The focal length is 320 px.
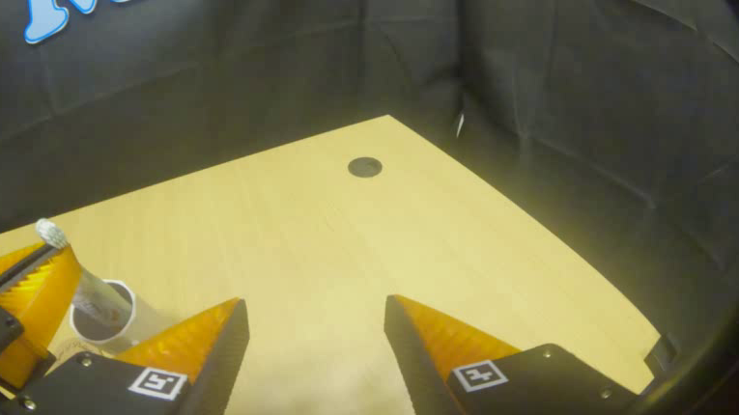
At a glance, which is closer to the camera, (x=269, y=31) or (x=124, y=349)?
(x=124, y=349)

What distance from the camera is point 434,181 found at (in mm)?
488

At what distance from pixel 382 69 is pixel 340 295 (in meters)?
0.550

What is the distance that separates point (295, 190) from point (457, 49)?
519mm

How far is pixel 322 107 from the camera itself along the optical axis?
0.634m

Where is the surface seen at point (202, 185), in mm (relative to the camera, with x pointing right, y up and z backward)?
(-287, 37, -479)

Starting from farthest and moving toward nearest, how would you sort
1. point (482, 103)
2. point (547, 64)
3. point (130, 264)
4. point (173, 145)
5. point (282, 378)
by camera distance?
point (482, 103) > point (173, 145) > point (547, 64) > point (130, 264) > point (282, 378)

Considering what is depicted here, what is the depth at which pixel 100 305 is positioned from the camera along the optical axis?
178mm

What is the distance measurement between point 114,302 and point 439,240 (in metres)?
0.371

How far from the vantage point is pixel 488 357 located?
96 mm

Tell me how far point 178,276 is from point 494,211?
0.444 meters

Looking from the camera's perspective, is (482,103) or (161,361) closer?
(161,361)

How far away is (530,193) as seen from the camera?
0.585m

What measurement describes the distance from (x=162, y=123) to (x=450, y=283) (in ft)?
1.882

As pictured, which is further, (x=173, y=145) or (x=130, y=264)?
(x=173, y=145)

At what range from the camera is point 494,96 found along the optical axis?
0.574 meters

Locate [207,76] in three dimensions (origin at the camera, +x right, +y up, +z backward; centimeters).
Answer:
(-29.1, 26.9, -46.2)

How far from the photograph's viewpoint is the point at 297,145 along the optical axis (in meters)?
0.579

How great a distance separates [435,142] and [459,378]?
0.782m

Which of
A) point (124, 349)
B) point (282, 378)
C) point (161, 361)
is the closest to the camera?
point (161, 361)

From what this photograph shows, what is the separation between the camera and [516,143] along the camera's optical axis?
575 millimetres

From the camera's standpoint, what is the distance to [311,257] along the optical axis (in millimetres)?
377

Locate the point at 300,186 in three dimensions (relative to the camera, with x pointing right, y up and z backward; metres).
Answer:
(-0.108, 0.037, -0.481)
